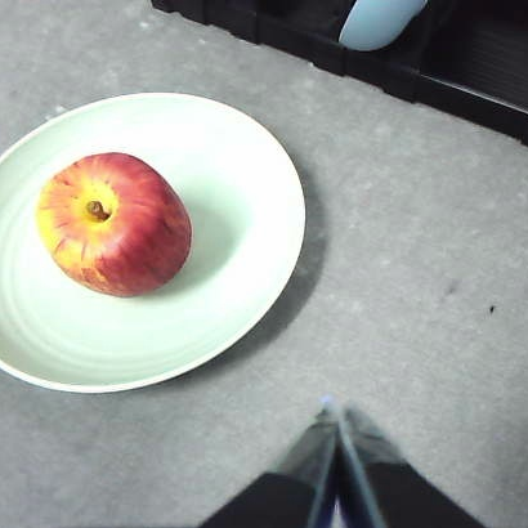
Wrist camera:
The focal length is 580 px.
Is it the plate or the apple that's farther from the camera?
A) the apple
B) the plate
B)

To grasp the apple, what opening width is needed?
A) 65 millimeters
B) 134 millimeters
A)

